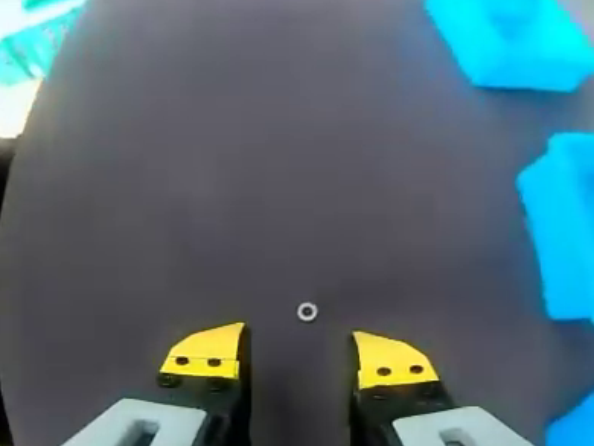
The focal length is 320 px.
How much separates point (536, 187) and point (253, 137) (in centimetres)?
18.9

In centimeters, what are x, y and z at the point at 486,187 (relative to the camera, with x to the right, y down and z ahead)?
(12.6, -2.0, 18.8)

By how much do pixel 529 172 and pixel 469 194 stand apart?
0.162 feet

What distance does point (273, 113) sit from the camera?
0.19 m

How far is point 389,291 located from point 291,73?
152mm

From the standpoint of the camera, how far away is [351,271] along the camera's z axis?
169 mm

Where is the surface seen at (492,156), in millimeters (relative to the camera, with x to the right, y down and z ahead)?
(139, -44, 196)

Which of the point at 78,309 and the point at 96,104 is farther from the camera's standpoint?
the point at 96,104

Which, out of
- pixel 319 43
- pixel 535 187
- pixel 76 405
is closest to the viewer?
pixel 76 405

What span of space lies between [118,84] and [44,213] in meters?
0.10

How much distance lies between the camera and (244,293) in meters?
0.16

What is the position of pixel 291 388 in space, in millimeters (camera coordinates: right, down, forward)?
(-3, 86, 151)

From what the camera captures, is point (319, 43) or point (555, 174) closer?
point (555, 174)

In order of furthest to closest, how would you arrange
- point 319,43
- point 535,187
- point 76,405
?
point 319,43
point 535,187
point 76,405

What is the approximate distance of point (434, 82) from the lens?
0.21 metres

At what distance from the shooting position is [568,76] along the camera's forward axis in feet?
0.65

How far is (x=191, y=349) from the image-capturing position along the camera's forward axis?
3.49 inches

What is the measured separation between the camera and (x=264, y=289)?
0.16 meters

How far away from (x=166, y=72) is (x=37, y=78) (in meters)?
1.44

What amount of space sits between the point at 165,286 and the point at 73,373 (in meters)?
0.09

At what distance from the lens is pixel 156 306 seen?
0.515ft

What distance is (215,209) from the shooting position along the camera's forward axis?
174 millimetres
